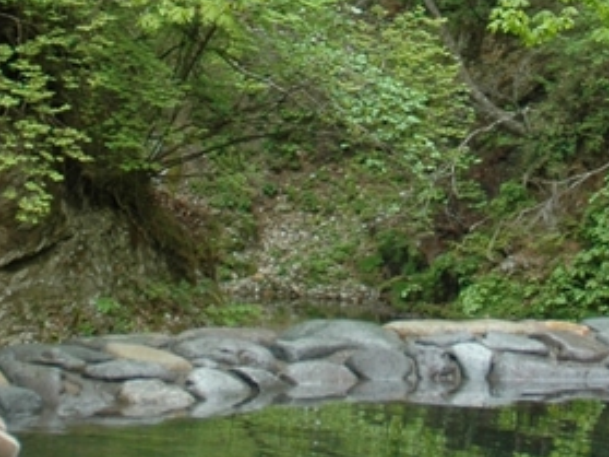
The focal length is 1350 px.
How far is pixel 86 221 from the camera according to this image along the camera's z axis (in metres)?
11.9

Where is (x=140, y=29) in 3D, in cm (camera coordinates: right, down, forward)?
(-122, -149, 1031)

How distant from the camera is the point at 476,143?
54.7 feet

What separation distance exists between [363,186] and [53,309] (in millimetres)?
5498

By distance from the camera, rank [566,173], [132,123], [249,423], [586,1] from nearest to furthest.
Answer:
[249,423], [586,1], [132,123], [566,173]

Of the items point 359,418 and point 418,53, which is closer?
point 359,418

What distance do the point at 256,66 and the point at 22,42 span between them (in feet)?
6.34

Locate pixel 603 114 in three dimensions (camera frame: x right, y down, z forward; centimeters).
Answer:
(331, -126, 1477)

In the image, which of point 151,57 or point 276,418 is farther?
point 151,57

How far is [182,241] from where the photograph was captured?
13.4 m

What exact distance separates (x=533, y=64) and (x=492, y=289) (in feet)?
12.0

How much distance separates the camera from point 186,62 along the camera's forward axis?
35.2 ft

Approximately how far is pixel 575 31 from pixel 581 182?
1729mm

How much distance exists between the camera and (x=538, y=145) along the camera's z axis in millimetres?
15575

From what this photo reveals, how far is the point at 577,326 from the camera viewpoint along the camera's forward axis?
10.2 metres

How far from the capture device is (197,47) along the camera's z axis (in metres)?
10.7

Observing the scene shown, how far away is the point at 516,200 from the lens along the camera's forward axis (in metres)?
15.5

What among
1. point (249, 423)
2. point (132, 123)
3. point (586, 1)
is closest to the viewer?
point (249, 423)

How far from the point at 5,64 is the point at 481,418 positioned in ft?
15.0

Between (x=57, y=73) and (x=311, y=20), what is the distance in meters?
2.05

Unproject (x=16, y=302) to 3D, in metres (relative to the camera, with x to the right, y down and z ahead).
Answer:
(-2.30, 0.60, 11.01)

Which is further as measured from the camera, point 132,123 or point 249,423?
point 132,123

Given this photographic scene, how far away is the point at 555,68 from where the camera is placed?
15.6 m
